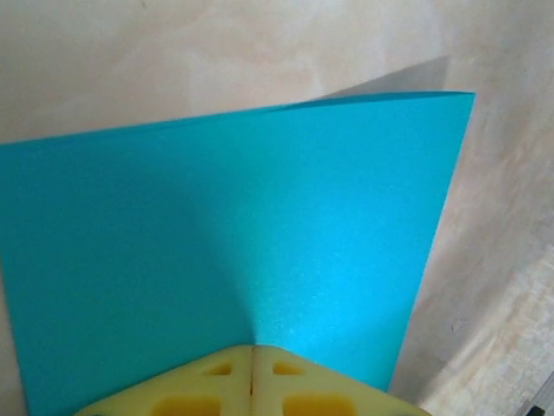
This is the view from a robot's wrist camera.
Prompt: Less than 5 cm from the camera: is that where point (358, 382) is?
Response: No.

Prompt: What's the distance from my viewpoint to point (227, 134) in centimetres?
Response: 6.8 cm.

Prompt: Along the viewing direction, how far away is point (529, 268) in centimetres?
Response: 24.5 cm.

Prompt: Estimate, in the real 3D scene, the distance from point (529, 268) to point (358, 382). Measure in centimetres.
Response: 20.5 cm.

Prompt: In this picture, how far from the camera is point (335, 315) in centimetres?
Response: 10.9 cm.

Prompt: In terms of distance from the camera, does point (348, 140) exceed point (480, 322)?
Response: No.

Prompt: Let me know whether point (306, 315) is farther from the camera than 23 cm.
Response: No.

